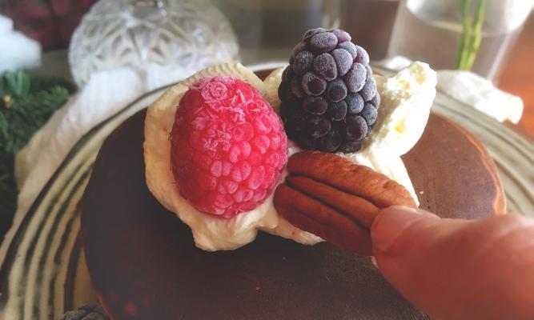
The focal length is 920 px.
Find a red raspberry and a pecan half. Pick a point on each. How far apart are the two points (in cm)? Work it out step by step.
Red raspberry: at (226, 146), depth ≈ 15.9 cm
Pecan half: at (336, 198), depth ≈ 16.3 cm
Difference in the image plane ≈ 2.1 cm
Depth difference = 16.3 - 15.9 = 0.4 cm
Straight-line distance = sqrt(difference in the image plane^2 + depth difference^2) = sqrt(2.1^2 + 0.4^2) = 2.1 cm
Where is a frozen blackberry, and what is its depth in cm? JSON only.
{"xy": [329, 92], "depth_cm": 16.3}
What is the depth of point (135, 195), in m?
0.190
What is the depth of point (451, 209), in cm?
18.5
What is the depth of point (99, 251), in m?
0.181
